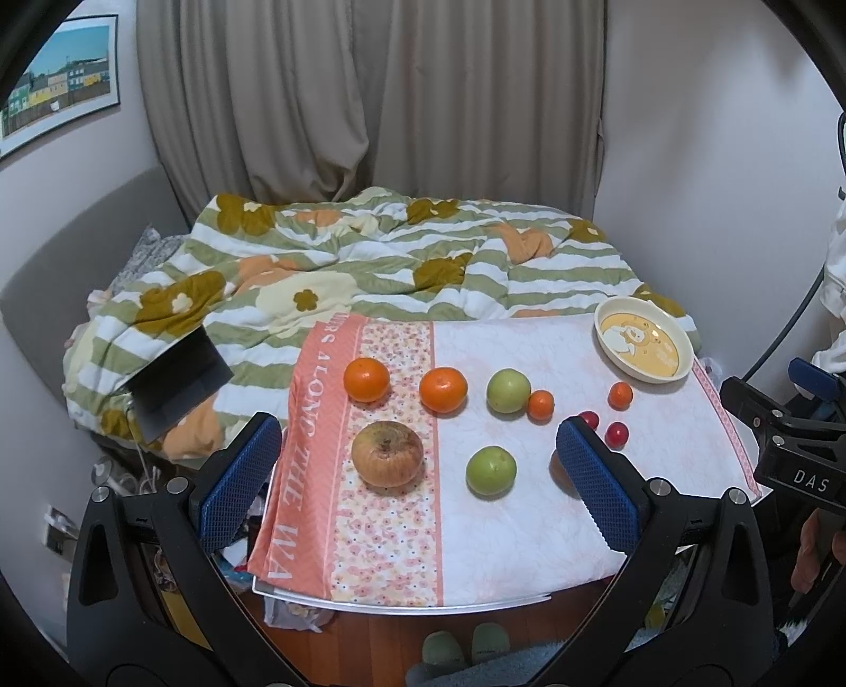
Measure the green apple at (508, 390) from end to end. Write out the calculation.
True size ≈ 5.3 cm
Endpoints: (500, 412), (516, 370)
Apparent size = √((516 − 500)² + (412 − 370)²) = 45 px
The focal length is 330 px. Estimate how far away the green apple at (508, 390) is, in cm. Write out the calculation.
Distance = focal length × true size ÷ apparent size = 330 × 5.3 ÷ 45 = 38.9 cm
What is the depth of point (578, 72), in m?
1.032
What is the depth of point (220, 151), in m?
1.138
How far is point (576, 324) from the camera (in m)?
0.511
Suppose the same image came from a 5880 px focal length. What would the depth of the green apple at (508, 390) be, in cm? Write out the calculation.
Distance = focal length × true size ÷ apparent size = 5880 × 5.3 ÷ 45 = 692.5 cm
